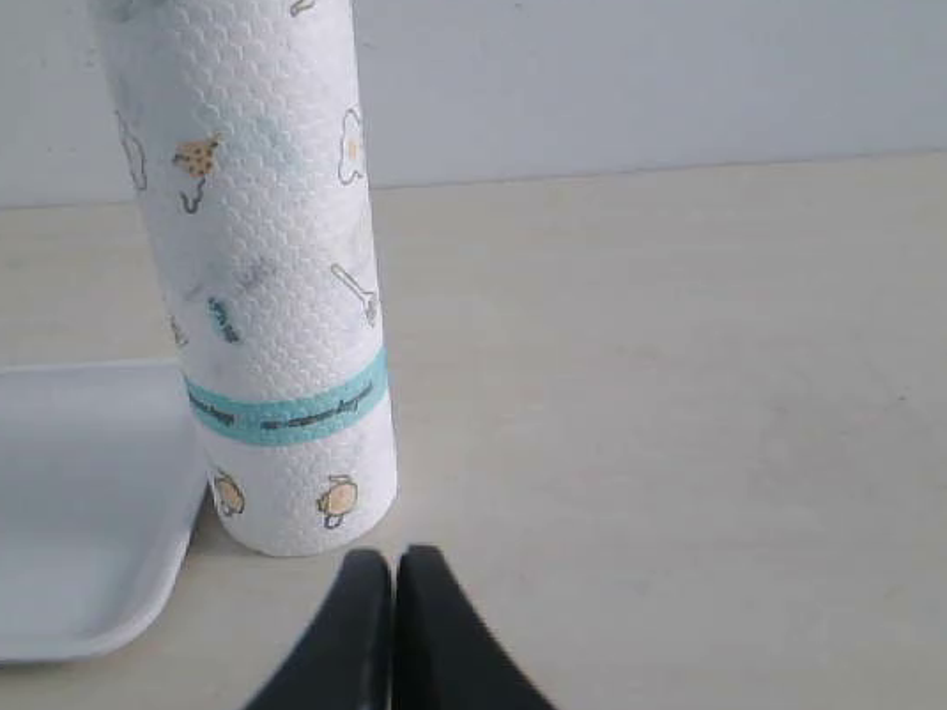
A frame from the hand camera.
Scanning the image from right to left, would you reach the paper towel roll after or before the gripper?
after
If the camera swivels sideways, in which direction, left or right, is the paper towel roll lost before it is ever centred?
right
